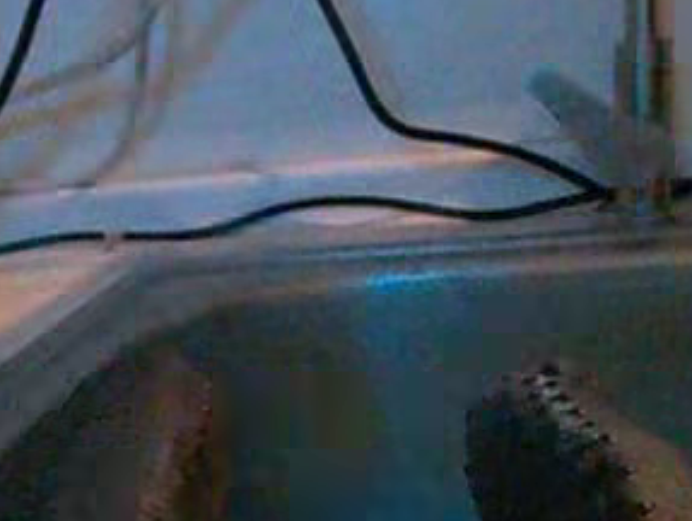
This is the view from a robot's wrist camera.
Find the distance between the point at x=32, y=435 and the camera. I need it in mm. about 332 millimeters
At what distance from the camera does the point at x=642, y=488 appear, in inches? about 2.9 inches
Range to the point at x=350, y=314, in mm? about 472 millimeters
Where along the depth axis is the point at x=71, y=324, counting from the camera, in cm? about 43.8 centimeters
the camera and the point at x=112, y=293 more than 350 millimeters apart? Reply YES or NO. YES
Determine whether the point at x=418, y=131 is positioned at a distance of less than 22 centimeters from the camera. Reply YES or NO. NO
